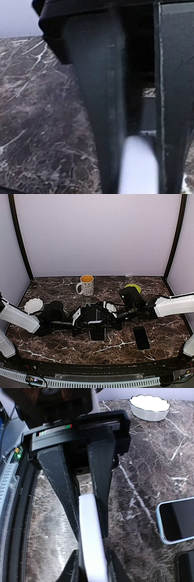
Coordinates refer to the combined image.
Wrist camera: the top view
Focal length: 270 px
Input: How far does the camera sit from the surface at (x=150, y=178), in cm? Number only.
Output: 7.7
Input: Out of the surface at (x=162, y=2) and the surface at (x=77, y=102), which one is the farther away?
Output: surface at (x=77, y=102)
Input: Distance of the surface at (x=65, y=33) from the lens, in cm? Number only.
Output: 10.7
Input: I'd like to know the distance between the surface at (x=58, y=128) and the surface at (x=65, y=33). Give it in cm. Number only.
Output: 24.9
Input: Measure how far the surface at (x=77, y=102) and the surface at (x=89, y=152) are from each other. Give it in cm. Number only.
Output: 10.5
